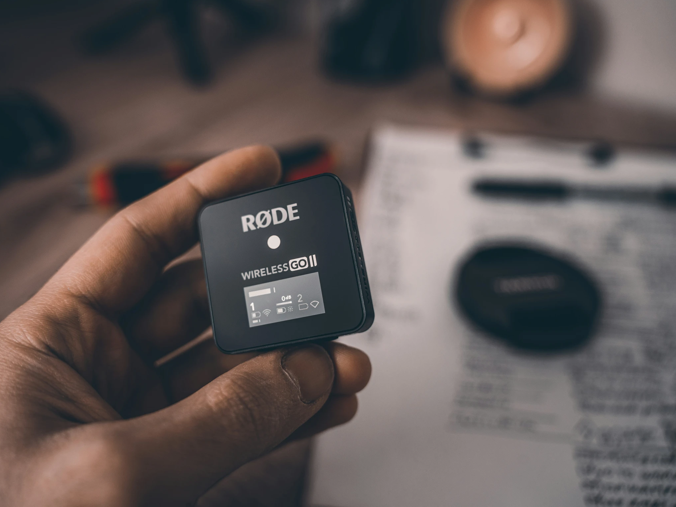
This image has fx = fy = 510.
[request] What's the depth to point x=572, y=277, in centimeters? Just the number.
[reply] 20.3
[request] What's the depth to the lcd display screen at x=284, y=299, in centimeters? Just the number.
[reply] 15.1
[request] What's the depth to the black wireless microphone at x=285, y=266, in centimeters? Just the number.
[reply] 15.3
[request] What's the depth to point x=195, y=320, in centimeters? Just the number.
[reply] 19.7
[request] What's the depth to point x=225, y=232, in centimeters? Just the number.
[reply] 16.0
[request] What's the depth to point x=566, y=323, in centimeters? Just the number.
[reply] 19.3
